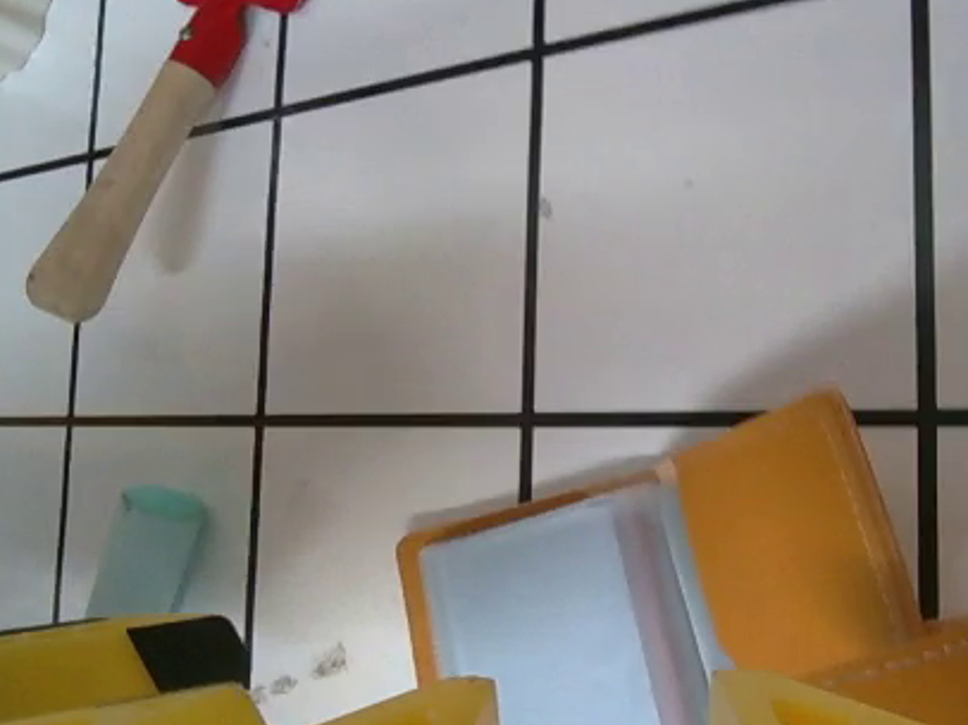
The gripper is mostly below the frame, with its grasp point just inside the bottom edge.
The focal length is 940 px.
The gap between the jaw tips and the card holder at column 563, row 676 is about 13.4 cm.
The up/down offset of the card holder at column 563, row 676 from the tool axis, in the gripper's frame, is 9.0 cm down.
